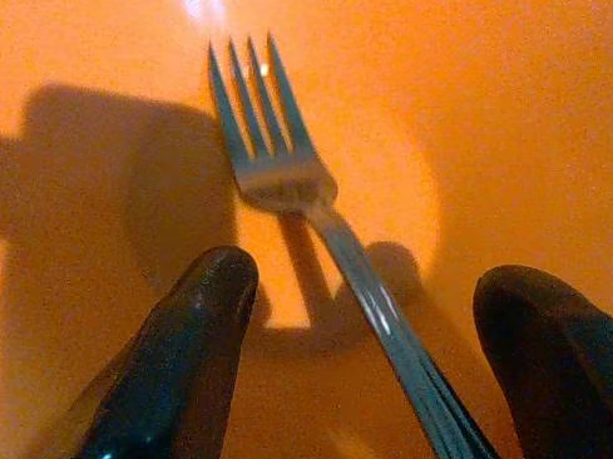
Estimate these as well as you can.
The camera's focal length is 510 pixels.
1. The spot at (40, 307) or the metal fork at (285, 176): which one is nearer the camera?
The spot at (40, 307)
